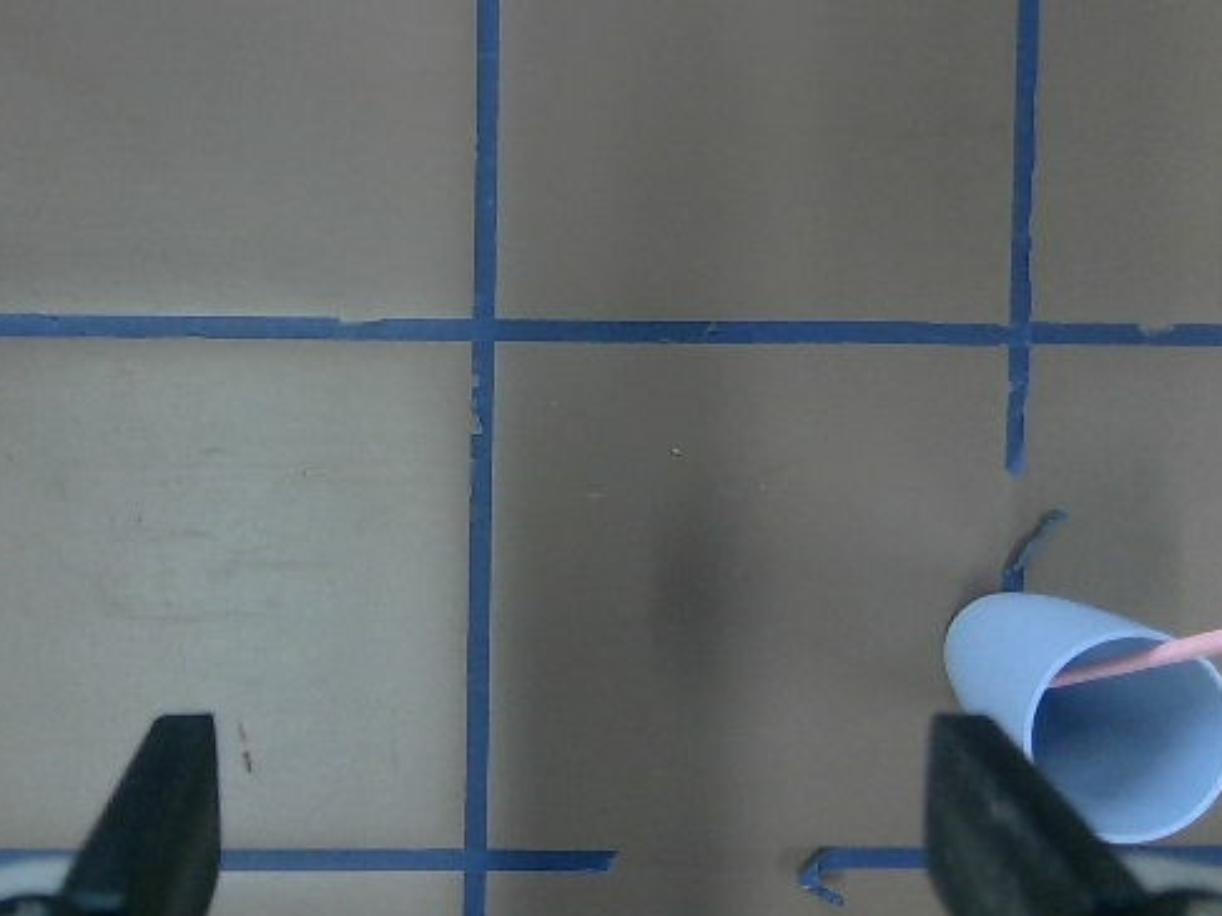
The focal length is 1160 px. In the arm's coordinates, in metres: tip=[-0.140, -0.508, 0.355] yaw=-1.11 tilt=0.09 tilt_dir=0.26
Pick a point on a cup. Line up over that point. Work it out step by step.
Cup: at (1100, 721)
Spot straight below the gripper: (488, 437)
Gap right in the picture ≈ 0.253 m
Gap up in the picture ≈ -0.116 m
Picture right, in the arm's axes = (cos(yaw), sin(yaw)) = (cos(-1.11), sin(-1.11)) = (0.445, -0.896)
Picture up, in the arm's axes = (-sin(yaw), cos(yaw)) = (0.896, 0.445)
Move = gap right · picture right + gap up · picture up = 0.253 · (0.445, -0.896) + (-0.116) · (0.896, 0.445) = (0.009, -0.278) m
Goal = tip + move = (-0.140, -0.508) + (0.009, -0.278) = (-0.131, -0.786) m
Distance to move = √(0.009² + (-0.278)²) = 0.278 m
Already lined up (within 0.02 m)? 0.278 ≥ 0.02, so no
